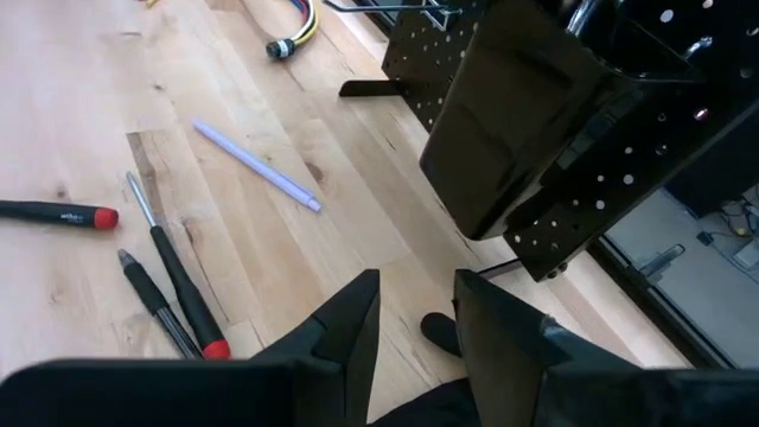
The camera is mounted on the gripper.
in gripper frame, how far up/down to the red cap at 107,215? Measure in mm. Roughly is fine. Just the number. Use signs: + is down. 35
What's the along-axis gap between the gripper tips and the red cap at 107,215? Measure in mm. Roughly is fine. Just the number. 144
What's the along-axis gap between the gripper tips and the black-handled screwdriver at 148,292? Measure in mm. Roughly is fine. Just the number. 110
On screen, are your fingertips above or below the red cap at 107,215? below
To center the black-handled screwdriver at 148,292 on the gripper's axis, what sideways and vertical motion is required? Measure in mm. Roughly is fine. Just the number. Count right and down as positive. (-156, 73)
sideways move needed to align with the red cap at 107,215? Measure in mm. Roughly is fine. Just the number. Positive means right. -196
